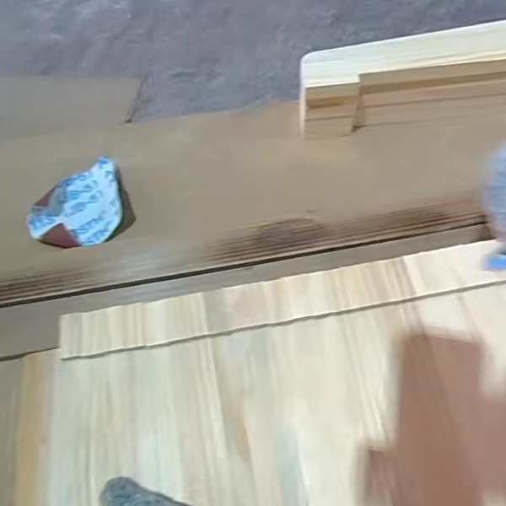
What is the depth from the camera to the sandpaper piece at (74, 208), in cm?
49.4
